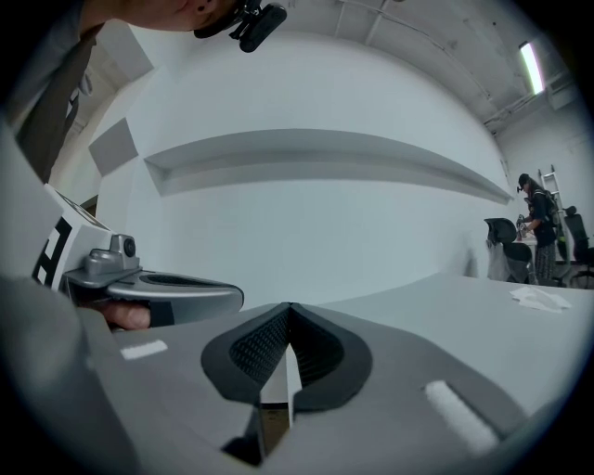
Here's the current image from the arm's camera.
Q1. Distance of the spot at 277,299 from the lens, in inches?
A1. 22.8 inches

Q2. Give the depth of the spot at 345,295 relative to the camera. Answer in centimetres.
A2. 59.6 centimetres

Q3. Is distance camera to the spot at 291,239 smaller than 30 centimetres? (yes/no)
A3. no

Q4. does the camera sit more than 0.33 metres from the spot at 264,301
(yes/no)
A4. yes

